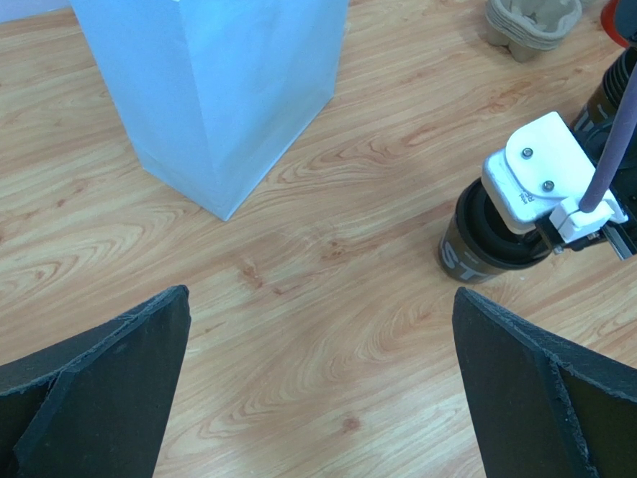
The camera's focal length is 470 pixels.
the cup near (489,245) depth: 15.3 inches
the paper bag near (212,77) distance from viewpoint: 12.3 inches
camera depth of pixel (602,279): 19.9 inches
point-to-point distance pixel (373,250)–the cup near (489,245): 5.3 inches
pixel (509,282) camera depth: 19.5 inches
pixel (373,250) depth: 19.4 inches
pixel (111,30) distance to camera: 11.9 inches
